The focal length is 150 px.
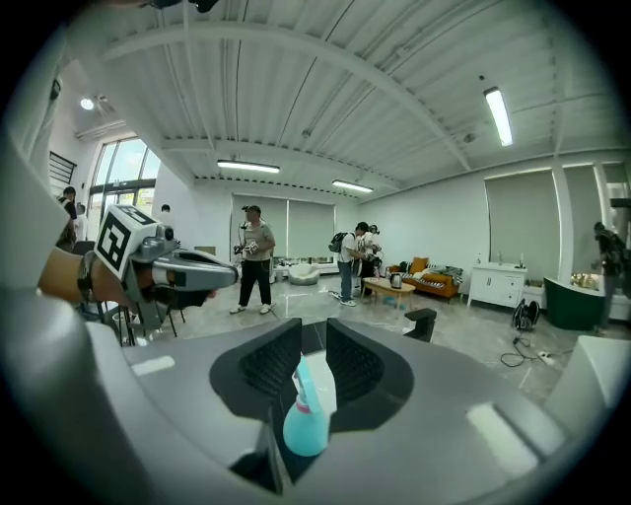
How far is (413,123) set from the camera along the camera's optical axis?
1.591 meters

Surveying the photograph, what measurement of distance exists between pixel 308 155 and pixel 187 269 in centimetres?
312.4

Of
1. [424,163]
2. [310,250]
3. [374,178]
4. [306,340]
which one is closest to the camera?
[306,340]

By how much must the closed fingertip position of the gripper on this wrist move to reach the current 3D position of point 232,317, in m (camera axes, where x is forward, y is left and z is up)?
(1.921, 1.302, -1.024)

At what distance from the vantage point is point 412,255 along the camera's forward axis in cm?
368.2

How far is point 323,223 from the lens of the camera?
17.057ft

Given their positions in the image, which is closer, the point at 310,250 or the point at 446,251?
the point at 446,251

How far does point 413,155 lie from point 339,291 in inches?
132.24

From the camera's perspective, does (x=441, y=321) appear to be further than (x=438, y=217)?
No

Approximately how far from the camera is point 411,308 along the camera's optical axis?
2178 mm

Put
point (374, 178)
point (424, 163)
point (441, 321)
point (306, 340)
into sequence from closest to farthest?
1. point (306, 340)
2. point (441, 321)
3. point (424, 163)
4. point (374, 178)

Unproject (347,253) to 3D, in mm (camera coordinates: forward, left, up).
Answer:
(2553, -542, -103)

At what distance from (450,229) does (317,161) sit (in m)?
3.329

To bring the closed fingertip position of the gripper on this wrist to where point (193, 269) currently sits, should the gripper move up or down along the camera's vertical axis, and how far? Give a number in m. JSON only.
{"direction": "up", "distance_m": 0.027}

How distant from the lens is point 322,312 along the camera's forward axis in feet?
7.874

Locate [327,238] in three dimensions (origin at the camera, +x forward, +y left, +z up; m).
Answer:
(5.297, -0.412, 0.353)

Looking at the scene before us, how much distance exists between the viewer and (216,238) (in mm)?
3939

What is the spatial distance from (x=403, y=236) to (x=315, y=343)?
4.308 m

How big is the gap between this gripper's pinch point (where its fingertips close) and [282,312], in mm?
2521

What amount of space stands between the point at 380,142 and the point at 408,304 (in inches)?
117.94

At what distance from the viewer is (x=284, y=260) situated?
4.838 m

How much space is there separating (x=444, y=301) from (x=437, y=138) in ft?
9.834

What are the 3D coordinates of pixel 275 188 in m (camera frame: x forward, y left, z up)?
(4.432, 1.280, 1.863)

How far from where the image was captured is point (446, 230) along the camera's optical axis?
285.2cm

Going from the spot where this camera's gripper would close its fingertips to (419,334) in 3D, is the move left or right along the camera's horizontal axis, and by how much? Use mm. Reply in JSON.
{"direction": "right", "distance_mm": 303}

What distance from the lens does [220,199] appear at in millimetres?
3869

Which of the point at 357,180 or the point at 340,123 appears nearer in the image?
the point at 340,123
